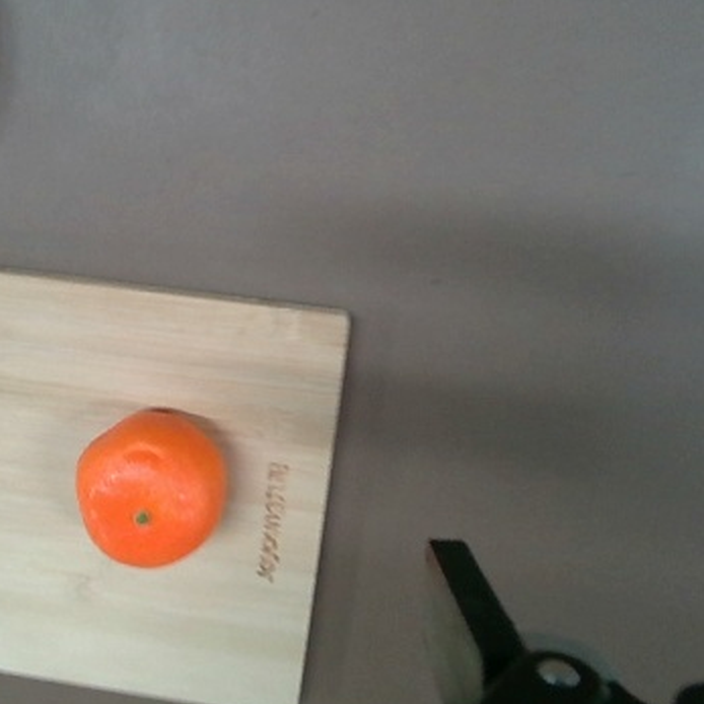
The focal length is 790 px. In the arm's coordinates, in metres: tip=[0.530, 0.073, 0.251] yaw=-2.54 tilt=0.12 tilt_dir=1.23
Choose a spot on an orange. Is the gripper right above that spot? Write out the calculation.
Orange: pixel (153, 473)
Where the gripper would land: (269, 330)
Offset right in the picture ≈ -0.053 m
Offset up in the picture ≈ -0.057 m
Picture right, in the arm's axes = (cos(yaw), sin(yaw)) = (cos(-2.54), sin(-2.54)) = (-0.824, -0.566)
Picture up, in the arm's axes = (-sin(yaw), cos(yaw)) = (0.566, -0.824)
Move = offset right × picture right + offset up × picture up = -0.053 × (-0.824, -0.566) + (-0.057) × (0.566, -0.824) = (0.011, 0.077) m
New position = tip + move = (0.530, 0.073) + (0.011, 0.077) = (0.541, 0.150) m
Distance to move = √(0.011² + 0.077²) = 0.078 m
Lined up (within 0.02 m)? 0.078 ≥ 0.02, so no
